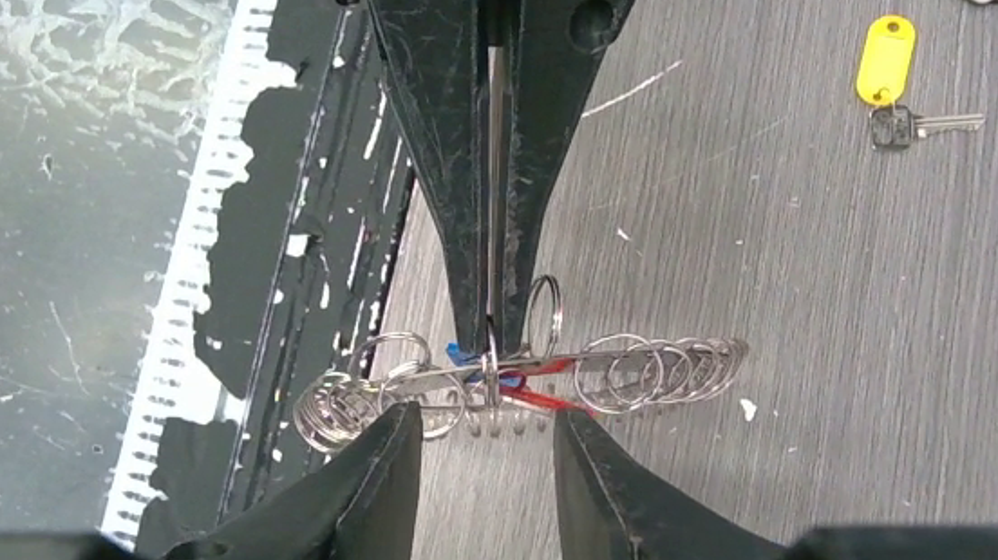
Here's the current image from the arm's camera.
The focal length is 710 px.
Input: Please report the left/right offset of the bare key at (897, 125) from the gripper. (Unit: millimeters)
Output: right 201 mm
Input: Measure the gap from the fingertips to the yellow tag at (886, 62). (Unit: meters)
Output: roughly 0.322 m
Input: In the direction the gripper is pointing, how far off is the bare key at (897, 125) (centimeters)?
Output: roughly 22.3 cm
